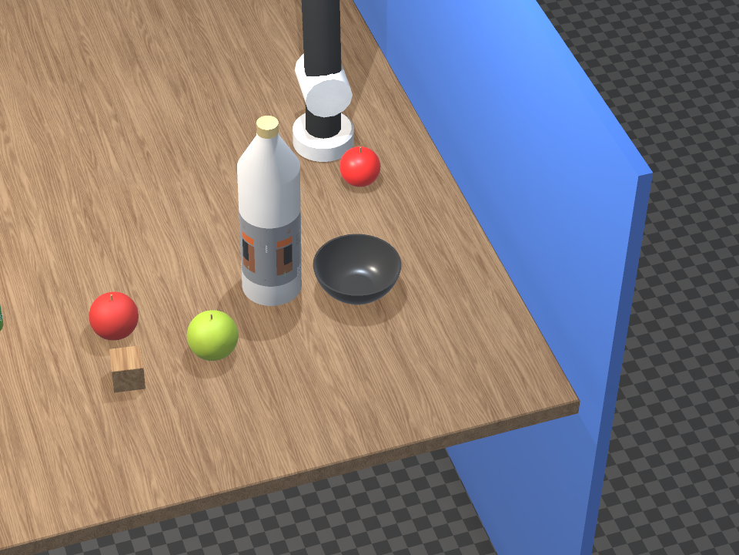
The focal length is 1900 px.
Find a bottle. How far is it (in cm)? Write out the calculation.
Location: (269, 217)
Endpoints: (238, 211), (300, 210)
Apparent size = √((300 − 238)² + (211 − 210)²) = 62 px
Actual size ≈ 8.7 cm
Distance = focal length × actual size ÷ apparent size = 1900 × 8.7 ÷ 62 = 266.6 cm
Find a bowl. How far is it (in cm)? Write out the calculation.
Location: (357, 268)
Endpoints: (313, 269), (400, 269)
Apparent size = 400 − 313 = 87 px
Actual size ≈ 12.8 cm
Distance = focal length × actual size ÷ apparent size = 1900 × 12.8 ÷ 87 = 279.5 cm
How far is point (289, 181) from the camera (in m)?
2.619
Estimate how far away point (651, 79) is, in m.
4.291
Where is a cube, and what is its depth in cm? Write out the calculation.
Location: (127, 368)
Endpoints: (124, 347), (129, 390)
Apparent size = √((129 − 124)² + (390 − 347)²) = 43 px
Actual size ≈ 6.0 cm
Distance = focal length × actual size ÷ apparent size = 1900 × 6.0 ÷ 43 = 265.1 cm
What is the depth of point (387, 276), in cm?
279.9
